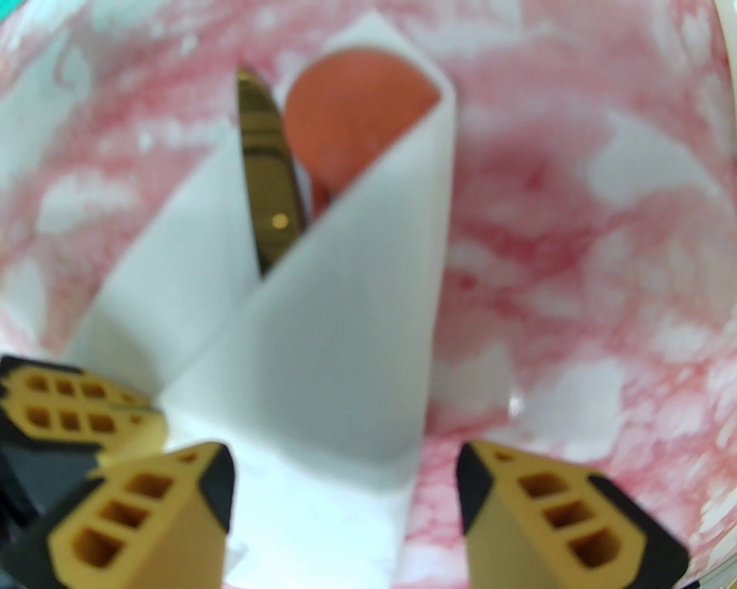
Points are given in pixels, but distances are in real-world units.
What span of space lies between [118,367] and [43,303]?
0.058 m

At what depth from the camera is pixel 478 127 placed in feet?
0.312

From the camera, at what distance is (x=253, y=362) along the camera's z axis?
0.366 feet

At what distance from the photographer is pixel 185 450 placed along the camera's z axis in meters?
0.080

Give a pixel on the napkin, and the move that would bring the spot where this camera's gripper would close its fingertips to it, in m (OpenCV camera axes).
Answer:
[346,322], offset (-0.002, -0.037, 0.014)

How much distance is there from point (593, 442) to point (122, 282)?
17.9 centimetres

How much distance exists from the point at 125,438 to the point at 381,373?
0.278 ft

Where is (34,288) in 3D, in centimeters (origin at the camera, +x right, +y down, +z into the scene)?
(-14.9, 0.6, 13.5)

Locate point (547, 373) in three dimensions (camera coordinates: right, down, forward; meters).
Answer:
(0.062, 0.030, 0.103)

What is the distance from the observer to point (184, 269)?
0.379 feet

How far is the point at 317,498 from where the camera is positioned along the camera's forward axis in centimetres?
11.7

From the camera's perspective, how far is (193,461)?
2.96 inches

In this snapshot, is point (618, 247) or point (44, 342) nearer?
point (618, 247)

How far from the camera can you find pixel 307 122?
94 millimetres

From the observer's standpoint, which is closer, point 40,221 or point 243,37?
point 243,37

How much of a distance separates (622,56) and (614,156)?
38mm

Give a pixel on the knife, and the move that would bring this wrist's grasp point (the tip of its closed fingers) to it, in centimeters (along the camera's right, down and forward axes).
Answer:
(268, 172), offset (-2.4, -7.9, 1.5)

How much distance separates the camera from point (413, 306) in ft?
0.332

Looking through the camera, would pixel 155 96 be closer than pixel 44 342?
Yes
